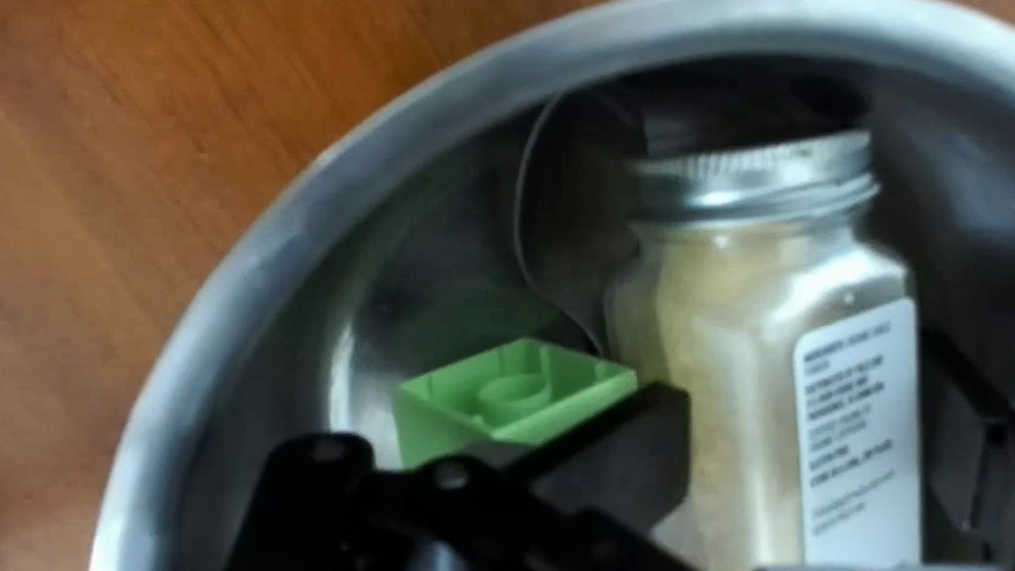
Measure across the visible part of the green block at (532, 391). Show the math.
True span ~ 4.1 cm
Edge pixels: (396, 436), (614, 364)
Span in the image = sqrt((614 - 396)**2 + (436 - 364)**2) = 230 px
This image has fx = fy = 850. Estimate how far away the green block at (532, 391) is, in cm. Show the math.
Distance = focal length * true span / span in the image = 850 * 4.1 / 230 = 15.2 cm
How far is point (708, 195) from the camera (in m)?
0.141
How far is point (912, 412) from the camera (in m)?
0.153
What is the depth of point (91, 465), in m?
0.165
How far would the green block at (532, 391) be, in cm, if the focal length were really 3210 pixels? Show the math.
Distance = focal length * true span / span in the image = 3210 * 4.1 / 230 = 57.2 cm
